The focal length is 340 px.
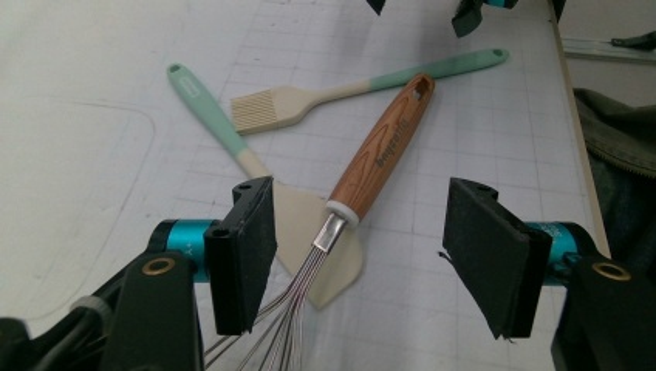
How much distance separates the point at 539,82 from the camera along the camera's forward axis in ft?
0.772

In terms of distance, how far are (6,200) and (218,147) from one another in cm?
13.6

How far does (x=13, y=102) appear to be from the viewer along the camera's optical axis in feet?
0.825

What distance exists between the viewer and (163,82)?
0.831ft

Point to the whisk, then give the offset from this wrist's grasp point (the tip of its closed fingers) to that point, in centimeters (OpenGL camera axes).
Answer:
[370, 163], offset (1.4, 1.9, -7.1)

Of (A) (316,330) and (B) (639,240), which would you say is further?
(B) (639,240)

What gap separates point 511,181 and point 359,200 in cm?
9.7

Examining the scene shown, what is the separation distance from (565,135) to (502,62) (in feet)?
0.233

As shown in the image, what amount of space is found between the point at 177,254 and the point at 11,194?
0.218 metres

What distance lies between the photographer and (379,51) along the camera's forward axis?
0.843 feet

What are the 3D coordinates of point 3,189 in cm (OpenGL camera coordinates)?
(-21.0, -0.3, -21.5)

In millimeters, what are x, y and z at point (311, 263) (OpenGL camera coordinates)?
(-9, -41, -174)

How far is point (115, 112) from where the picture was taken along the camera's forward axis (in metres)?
0.242

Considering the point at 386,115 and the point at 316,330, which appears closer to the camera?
the point at 316,330

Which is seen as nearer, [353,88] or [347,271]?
[347,271]

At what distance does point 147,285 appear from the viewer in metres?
0.065

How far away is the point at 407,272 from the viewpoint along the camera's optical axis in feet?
0.584

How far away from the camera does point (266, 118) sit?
22.2 centimetres
